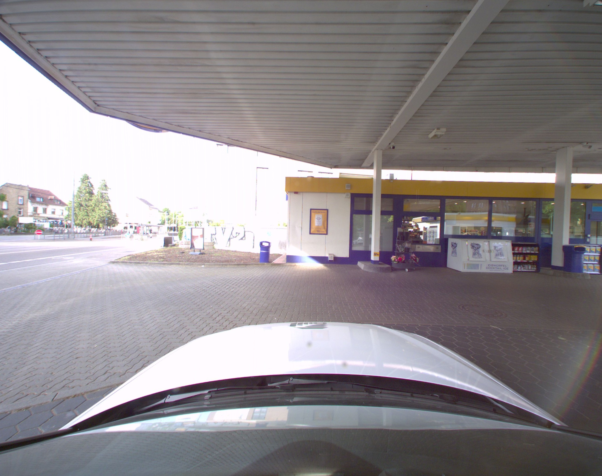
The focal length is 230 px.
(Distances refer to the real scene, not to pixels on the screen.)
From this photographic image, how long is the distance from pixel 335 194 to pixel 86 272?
1051cm

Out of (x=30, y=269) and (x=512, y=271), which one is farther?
(x=30, y=269)

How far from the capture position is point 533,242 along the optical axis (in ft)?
28.7

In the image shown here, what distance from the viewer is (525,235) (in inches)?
372

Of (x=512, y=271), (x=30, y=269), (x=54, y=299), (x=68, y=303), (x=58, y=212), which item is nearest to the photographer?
(x=68, y=303)

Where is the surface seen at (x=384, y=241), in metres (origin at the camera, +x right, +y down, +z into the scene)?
(3.27, 0.19, 9.34)

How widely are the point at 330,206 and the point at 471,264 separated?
18.4ft

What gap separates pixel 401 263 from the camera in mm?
8066

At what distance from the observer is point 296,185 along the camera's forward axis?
30.5 ft

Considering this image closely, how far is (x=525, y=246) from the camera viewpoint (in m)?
8.71

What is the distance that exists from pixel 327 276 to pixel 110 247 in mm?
23110

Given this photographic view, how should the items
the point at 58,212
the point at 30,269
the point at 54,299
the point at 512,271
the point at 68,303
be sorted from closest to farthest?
the point at 68,303 < the point at 54,299 < the point at 512,271 < the point at 30,269 < the point at 58,212

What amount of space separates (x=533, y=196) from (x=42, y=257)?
82.9ft

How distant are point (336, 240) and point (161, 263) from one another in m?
7.86

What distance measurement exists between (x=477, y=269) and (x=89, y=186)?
8991 cm

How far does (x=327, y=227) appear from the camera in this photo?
9.32 m

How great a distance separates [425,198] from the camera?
921 cm

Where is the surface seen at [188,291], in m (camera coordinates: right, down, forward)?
(-2.98, 1.38, 5.77)

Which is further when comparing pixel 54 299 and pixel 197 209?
pixel 197 209

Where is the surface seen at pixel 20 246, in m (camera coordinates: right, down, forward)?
(-24.52, 0.86, 19.37)

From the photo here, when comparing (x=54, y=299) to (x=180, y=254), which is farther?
(x=180, y=254)

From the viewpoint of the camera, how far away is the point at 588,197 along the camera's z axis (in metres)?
8.90

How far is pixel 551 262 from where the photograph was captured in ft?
28.0
